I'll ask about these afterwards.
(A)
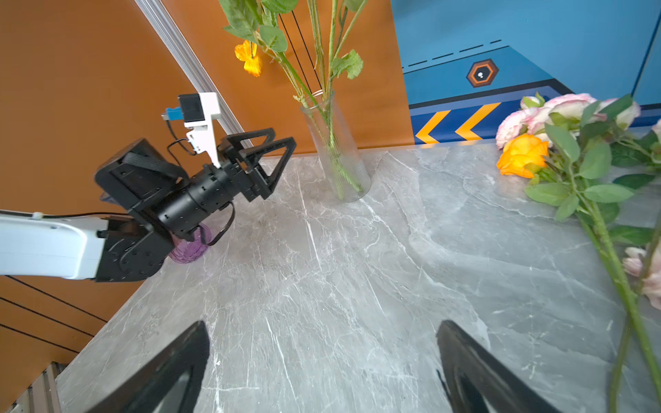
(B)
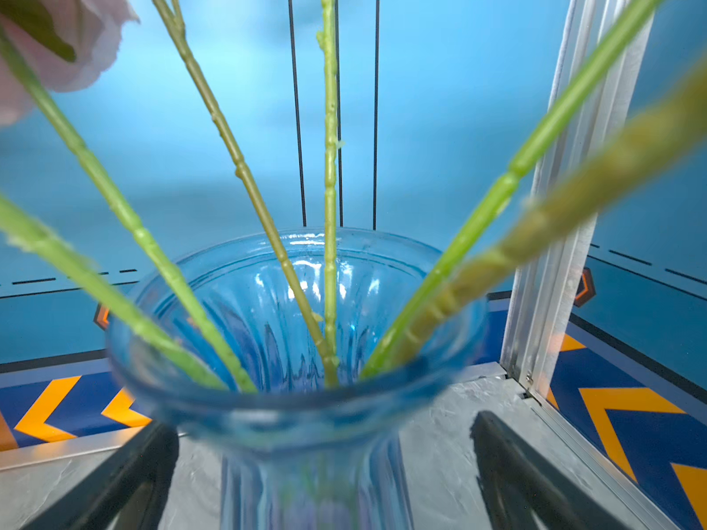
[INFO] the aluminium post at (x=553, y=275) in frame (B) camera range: 356 millimeters.
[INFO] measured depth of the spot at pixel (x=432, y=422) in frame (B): 309 millimeters.
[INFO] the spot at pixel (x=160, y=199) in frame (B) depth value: 247 millimeters.
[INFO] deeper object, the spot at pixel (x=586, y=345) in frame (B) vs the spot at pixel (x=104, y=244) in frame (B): The spot at pixel (x=586, y=345) in frame (B).
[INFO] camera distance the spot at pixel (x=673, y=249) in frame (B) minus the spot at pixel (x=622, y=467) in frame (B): -56 millimeters.
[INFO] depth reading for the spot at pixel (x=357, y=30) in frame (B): 245 millimeters.
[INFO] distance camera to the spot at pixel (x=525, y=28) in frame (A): 355 millimeters.
